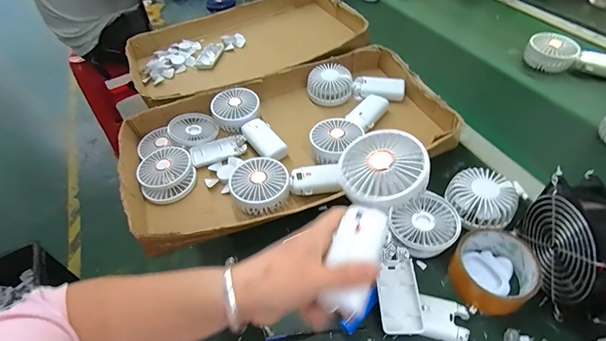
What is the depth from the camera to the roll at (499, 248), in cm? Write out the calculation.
Edges: (447, 272), (540, 272)
Actual size parallel to the image plane ≈ 10.9 cm
Size in the image = 540 − 447 = 93 px
Focal length ≈ 340 px
Distance from the camera = focal length × actual size ÷ size in the image = 340 × 10.9 ÷ 93 = 39.8 cm
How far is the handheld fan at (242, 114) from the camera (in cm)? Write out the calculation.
Edges: (237, 87), (279, 160)
Actual size parallel to the image plane ≈ 15.1 cm
Size in the image = √((279 − 237)² + (160 − 87)²) = 84 px
Distance from the camera = focal length × actual size ÷ size in the image = 340 × 15.1 ÷ 84 = 61.1 cm
